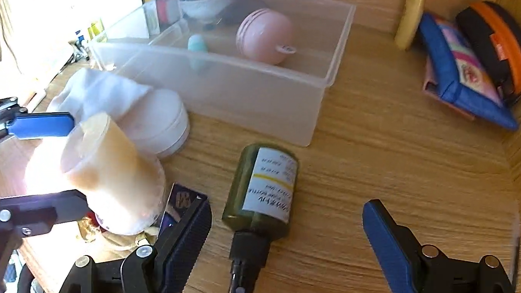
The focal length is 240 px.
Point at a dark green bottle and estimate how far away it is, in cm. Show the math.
Position in the image: (258, 207)
Edges: (222, 216), (289, 226)
Span in the image = √((289 − 222)² + (226 − 216)²) = 68 px
Physical span ≈ 4.0 cm
Depth = focal length × physical span / span in the image = 240 × 4.0 / 68 = 14.1 cm
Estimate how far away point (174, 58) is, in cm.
16.2
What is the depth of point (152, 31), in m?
0.293
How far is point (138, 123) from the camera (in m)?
0.164
